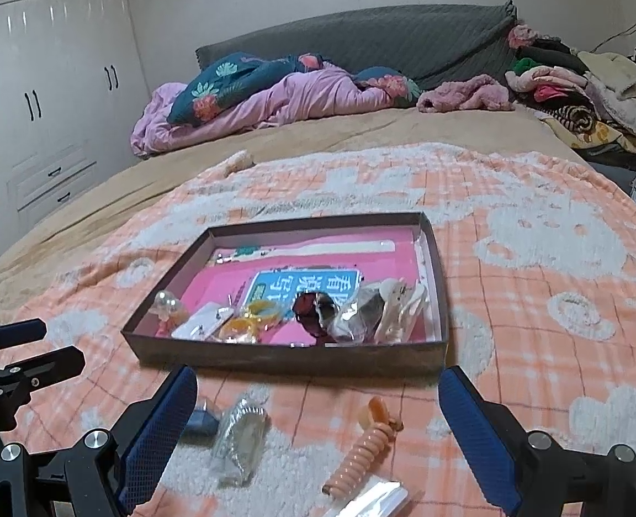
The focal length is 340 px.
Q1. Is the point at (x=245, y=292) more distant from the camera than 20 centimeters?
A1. yep

